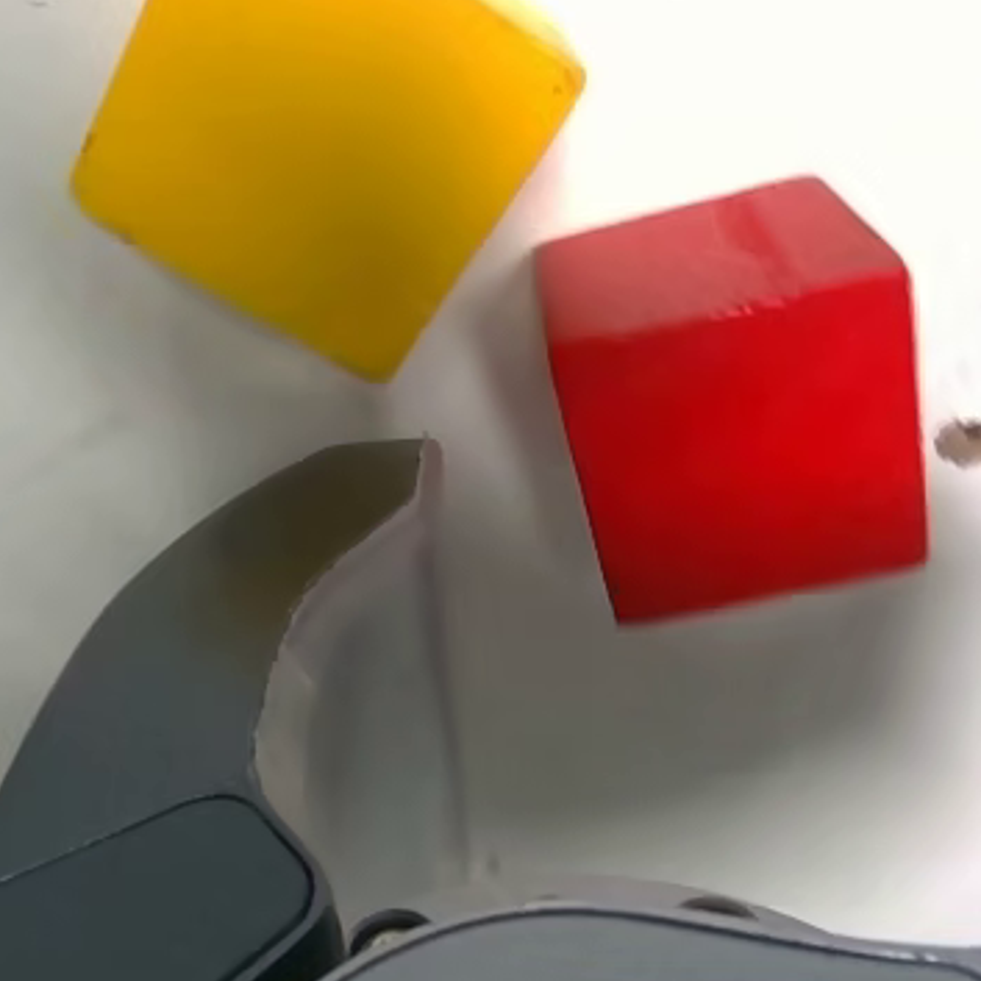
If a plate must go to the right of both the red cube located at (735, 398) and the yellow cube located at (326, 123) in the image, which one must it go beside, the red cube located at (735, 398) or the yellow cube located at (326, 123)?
The red cube.
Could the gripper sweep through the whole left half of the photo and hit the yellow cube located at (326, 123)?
Yes.
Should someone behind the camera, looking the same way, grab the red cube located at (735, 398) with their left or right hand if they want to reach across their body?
Left.
